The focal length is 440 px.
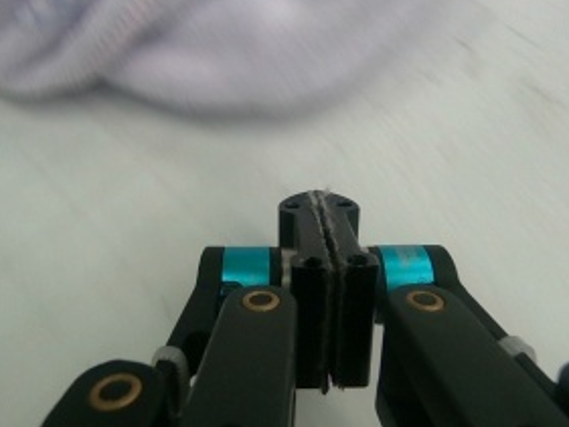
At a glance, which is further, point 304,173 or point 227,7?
point 227,7

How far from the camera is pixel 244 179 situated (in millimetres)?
134

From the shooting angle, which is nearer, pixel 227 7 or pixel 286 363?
pixel 286 363

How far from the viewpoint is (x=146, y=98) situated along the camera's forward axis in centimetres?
14.6

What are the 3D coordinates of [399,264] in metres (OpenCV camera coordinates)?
(0.022, 0.010, 0.084)

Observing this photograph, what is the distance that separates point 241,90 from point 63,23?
6.6cm

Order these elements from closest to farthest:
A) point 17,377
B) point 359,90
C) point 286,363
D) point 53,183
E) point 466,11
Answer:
point 286,363, point 17,377, point 53,183, point 359,90, point 466,11

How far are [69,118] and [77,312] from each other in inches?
2.57

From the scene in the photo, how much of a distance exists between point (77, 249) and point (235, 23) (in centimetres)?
10.1

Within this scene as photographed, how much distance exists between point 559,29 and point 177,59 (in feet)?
0.49

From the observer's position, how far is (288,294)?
7.2cm

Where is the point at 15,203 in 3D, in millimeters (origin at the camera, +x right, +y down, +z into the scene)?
(-79, -3, 125)

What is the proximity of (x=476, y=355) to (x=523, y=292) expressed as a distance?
76 mm

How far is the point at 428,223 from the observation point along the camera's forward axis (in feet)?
0.43

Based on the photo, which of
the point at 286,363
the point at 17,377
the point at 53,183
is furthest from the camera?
the point at 53,183

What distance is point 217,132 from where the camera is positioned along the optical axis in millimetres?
141

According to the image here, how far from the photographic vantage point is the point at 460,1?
0.589 ft

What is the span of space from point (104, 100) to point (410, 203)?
105mm

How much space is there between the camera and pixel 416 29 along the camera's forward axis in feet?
0.56

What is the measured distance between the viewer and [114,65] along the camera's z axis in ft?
0.50

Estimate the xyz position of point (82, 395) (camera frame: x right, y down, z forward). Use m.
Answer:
(-0.026, 0.023, 0.055)

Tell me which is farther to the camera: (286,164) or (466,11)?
(466,11)

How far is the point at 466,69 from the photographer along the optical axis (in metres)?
0.16
